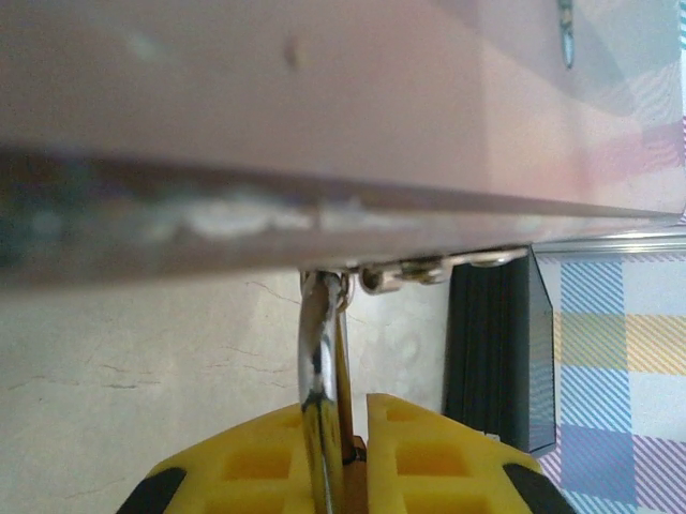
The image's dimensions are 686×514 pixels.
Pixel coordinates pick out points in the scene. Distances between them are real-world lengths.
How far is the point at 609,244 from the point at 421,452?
2.443ft

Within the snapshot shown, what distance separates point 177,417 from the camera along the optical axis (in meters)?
0.13

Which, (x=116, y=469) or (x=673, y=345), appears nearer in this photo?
(x=116, y=469)

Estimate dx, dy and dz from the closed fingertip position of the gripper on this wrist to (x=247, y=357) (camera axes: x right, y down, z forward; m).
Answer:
(-0.035, 0.003, 0.068)

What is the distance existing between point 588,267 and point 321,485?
2.498 ft

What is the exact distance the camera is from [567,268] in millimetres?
711

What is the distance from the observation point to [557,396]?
0.63 metres

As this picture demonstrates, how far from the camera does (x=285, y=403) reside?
18.1cm

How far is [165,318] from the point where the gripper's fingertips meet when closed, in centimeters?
6.8

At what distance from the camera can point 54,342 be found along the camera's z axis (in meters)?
0.10

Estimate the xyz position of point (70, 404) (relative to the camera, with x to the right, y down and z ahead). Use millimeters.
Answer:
(-67, 37, 105)

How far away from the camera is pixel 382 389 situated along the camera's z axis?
0.862 feet

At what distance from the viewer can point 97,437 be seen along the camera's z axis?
11.1 centimetres

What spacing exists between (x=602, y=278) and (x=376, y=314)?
0.58 metres

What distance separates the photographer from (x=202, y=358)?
0.466 feet

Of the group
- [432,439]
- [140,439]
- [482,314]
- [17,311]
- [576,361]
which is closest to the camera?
[432,439]

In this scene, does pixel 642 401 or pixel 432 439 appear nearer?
pixel 432 439

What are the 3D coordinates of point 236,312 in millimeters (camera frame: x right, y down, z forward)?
(-37, 20, 157)

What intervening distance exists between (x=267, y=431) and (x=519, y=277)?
33.7 cm

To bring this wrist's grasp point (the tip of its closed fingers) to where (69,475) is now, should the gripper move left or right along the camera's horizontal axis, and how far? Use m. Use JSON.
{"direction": "left", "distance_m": 0.068}

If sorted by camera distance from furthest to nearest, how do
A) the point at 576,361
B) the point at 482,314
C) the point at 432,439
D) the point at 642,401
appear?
the point at 576,361
the point at 642,401
the point at 482,314
the point at 432,439

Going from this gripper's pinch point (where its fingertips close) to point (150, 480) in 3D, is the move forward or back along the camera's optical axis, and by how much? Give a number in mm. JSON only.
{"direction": "back", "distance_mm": 34}

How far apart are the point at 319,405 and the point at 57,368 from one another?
0.08 m

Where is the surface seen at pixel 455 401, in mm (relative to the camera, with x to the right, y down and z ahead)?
(101, 122, 357)

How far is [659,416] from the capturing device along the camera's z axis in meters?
0.57

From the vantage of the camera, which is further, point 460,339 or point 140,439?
point 460,339
